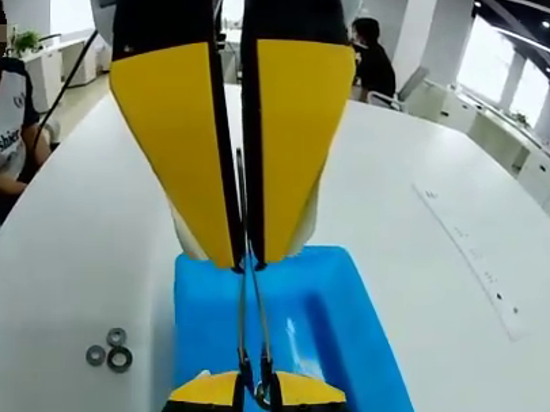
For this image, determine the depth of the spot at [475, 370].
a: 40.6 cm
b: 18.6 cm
b
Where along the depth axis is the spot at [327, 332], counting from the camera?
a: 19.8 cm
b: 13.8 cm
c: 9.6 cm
a
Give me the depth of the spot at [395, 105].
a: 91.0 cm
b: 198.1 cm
b
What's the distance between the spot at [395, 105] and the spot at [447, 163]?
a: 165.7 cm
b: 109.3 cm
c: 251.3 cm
a
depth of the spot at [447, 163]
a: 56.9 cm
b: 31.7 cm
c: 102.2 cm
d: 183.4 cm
a
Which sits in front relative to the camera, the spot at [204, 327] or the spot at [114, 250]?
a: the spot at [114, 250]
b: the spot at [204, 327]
b
